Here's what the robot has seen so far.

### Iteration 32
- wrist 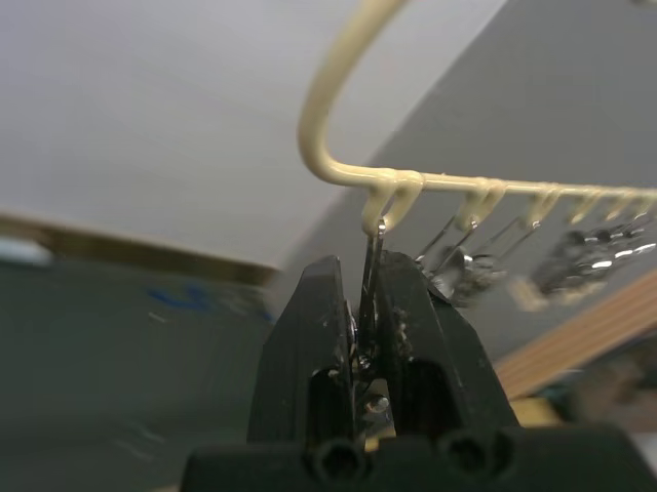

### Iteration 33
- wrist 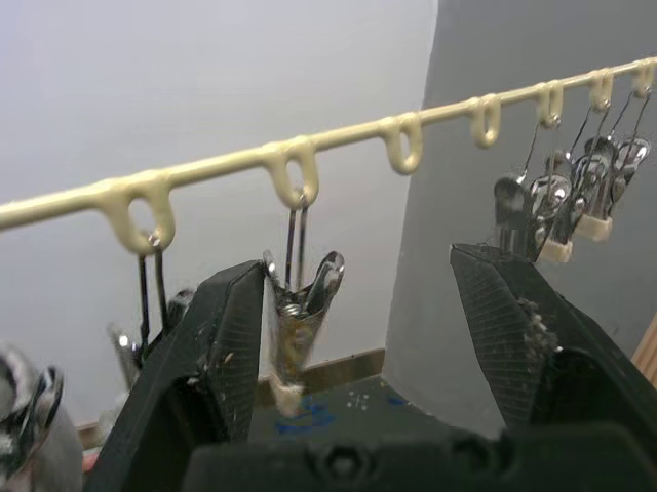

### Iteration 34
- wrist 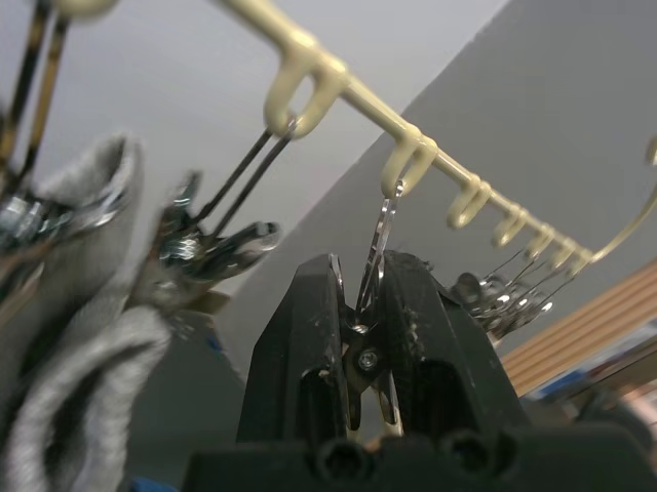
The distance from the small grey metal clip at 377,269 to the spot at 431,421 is 1.4 inches.
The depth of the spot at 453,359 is 2.6 inches.
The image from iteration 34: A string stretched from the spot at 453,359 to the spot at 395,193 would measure 2.4 inches.
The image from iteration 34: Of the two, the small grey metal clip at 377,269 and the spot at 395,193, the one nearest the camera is the small grey metal clip at 377,269.
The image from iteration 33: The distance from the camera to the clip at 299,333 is 4.0 inches.
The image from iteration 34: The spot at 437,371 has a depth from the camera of 2.6 inches.
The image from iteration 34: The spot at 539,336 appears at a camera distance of 18.3 inches.
